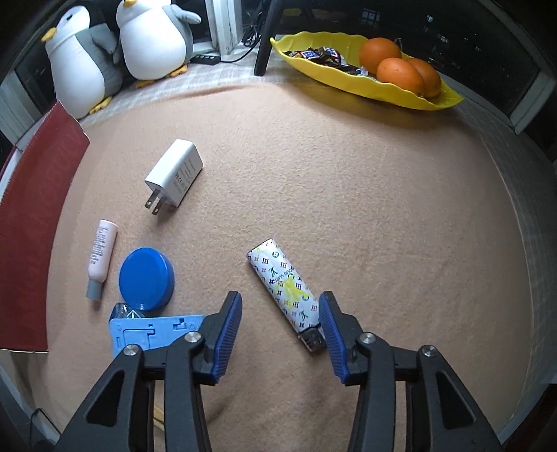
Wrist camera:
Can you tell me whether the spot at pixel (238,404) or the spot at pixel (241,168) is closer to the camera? The spot at pixel (238,404).
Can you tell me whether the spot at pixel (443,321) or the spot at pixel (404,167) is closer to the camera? The spot at pixel (443,321).
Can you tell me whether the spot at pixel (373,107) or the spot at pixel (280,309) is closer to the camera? The spot at pixel (280,309).
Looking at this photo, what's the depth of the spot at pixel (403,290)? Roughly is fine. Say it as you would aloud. Fifteen centimetres.
